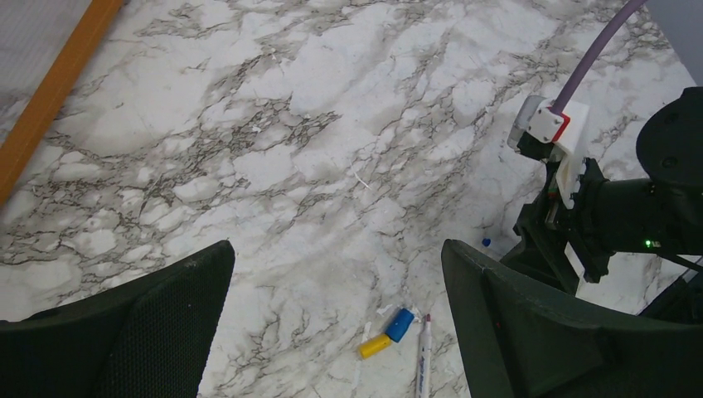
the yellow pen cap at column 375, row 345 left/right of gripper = right
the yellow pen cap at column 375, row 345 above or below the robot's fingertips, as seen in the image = below
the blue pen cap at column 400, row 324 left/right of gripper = right
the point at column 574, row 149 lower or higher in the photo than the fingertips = higher
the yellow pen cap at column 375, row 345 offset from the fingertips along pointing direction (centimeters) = 3.3
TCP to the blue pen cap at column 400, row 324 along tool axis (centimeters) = 5.0
